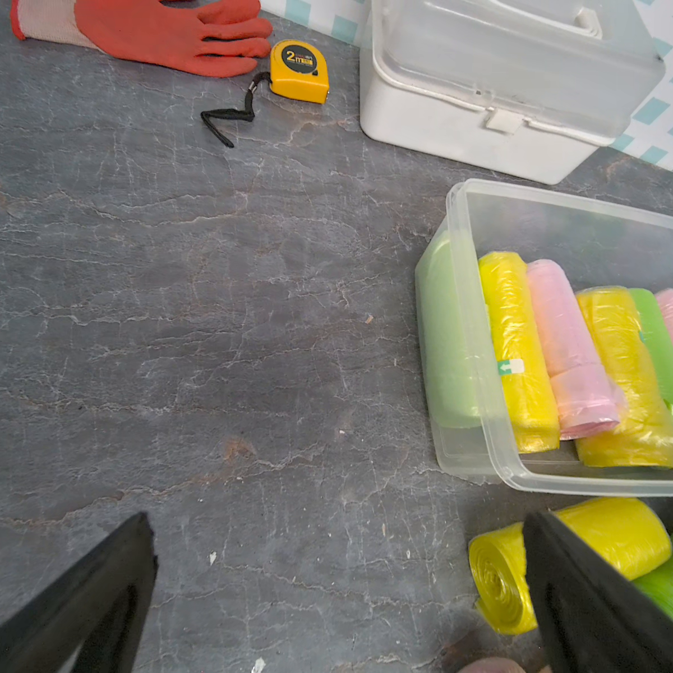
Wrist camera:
1. If some code reports x(the yellow roll @ (503, 270)) < x(the green roll @ (656, 337)) for this photo, which way across the image, left or right, does its x-axis run?
right
2. If some code reports x(the yellow roll @ (503, 270)) > x(the green roll @ (656, 337)) for this photo, which way across the image, left or right, does its x-axis run?
left
